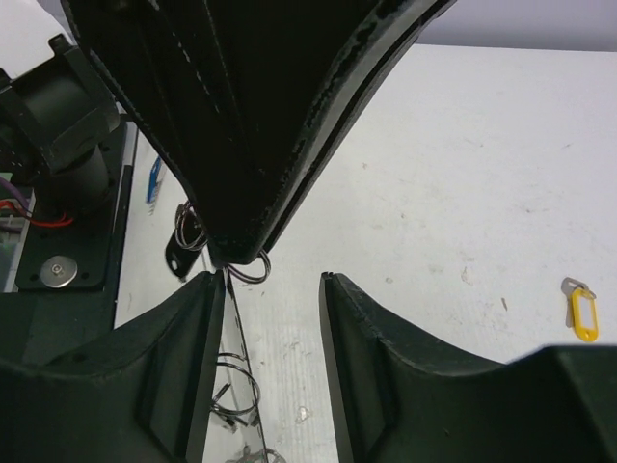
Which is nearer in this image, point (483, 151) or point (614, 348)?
point (614, 348)

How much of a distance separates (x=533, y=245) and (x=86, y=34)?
0.454 m

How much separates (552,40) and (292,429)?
672 millimetres

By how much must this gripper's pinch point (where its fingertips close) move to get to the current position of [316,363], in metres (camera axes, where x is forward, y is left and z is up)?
(0.189, -0.020, -0.088)

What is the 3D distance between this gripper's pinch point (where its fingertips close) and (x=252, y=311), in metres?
0.212

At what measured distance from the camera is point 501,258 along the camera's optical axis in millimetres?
424

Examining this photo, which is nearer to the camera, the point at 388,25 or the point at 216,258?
the point at 388,25

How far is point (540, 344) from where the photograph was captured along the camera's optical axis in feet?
1.249

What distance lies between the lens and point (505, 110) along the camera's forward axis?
1.806ft

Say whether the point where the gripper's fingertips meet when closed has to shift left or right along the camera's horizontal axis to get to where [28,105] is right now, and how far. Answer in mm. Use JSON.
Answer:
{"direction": "left", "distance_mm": 162}

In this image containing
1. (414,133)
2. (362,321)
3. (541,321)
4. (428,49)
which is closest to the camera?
(362,321)

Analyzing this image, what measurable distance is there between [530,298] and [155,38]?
41.5 centimetres

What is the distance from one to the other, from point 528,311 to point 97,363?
0.409 metres

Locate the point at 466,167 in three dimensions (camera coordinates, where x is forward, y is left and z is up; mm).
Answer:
(484, -177, 72)

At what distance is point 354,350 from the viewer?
0.087 metres

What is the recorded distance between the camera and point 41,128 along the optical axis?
0.257 metres

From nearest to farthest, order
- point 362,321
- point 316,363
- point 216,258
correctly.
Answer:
point 362,321, point 216,258, point 316,363

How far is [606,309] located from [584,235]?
83 mm

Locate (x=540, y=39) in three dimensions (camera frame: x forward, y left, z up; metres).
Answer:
(0.647, -0.347, 0.289)

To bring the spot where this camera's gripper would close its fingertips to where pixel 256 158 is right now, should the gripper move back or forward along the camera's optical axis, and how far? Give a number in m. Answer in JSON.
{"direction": "back", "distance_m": 0.055}

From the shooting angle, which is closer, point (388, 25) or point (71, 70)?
point (388, 25)

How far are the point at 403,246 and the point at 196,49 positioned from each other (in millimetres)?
354

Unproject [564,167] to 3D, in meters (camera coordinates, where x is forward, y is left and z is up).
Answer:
(0.511, -0.301, 0.076)

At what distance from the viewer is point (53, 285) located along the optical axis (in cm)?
32.6

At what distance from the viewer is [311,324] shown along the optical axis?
0.355 m

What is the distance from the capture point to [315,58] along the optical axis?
71mm

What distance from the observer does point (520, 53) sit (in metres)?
0.627
